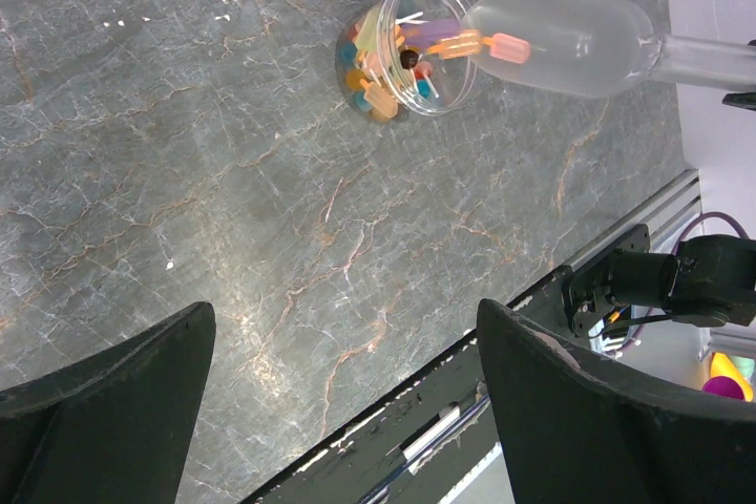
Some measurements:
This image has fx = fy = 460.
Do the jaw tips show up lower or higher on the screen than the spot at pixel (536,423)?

In the photo, the jaw tips appear higher than the spot at pixel (536,423).

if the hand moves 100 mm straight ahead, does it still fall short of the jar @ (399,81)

Yep.

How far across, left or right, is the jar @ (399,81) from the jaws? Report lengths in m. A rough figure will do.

The side offset from the fingertips to the jar @ (399,81) works out to 0.04 m to the right.

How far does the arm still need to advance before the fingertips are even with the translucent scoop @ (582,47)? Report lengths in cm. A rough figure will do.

The forward offset of the translucent scoop @ (582,47) from the gripper's fingertips along the tool axis is 19 cm.

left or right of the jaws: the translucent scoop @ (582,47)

Measured against the claw, the translucent scoop @ (582,47) lies right.

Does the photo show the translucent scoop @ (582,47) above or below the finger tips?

In the photo, the translucent scoop @ (582,47) is above the finger tips.

